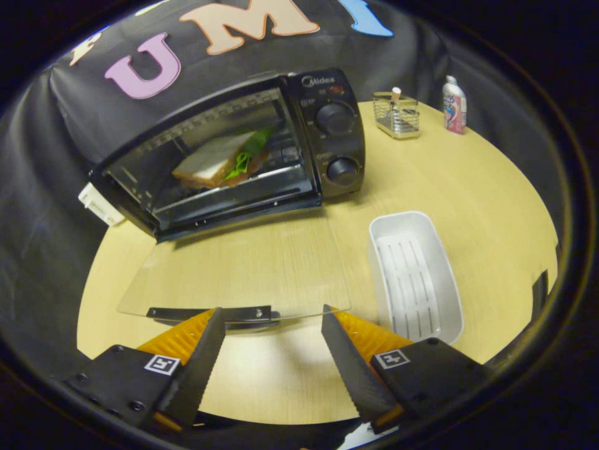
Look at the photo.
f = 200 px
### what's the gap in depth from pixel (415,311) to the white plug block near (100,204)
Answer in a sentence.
Behind pixel (415,311), at a greater camera distance, sits the white plug block near (100,204), by 18.3 cm.

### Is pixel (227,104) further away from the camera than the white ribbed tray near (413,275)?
No

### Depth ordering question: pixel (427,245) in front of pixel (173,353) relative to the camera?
No

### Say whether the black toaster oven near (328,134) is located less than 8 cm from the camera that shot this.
No

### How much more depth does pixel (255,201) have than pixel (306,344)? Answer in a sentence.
How much farther pixel (255,201) is than pixel (306,344) from the camera: 9.2 cm.

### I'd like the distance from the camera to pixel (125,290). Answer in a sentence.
From the lens, pixel (125,290) is about 26.2 cm away.

